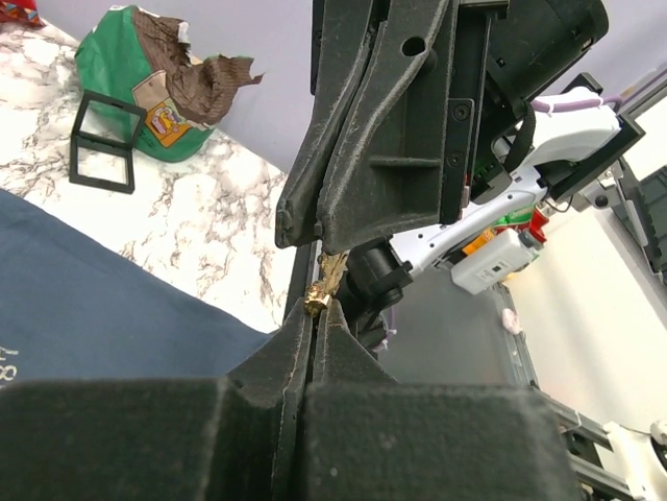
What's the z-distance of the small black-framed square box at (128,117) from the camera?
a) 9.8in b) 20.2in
b

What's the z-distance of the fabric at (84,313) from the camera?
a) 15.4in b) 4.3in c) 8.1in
a

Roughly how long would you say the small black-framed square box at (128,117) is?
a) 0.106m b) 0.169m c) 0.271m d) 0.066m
a

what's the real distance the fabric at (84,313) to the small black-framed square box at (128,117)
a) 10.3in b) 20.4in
a

